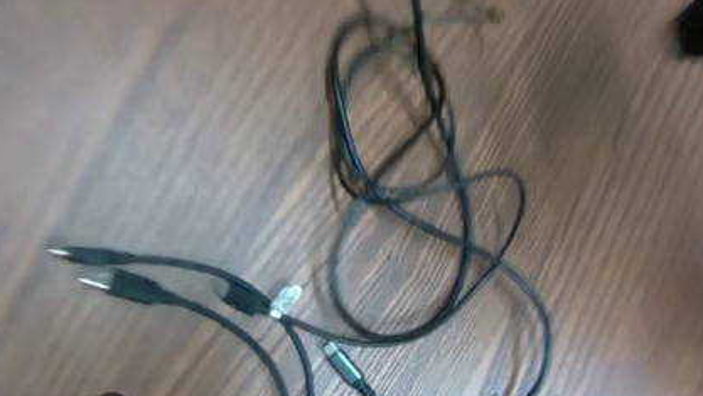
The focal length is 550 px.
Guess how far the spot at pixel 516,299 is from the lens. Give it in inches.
14.5 in

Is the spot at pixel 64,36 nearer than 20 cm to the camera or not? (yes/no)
no

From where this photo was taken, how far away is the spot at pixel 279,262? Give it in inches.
12.8 in

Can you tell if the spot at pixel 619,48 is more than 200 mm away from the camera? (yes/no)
yes

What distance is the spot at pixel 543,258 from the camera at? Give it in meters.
0.379 m

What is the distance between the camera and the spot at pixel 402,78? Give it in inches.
14.5 in

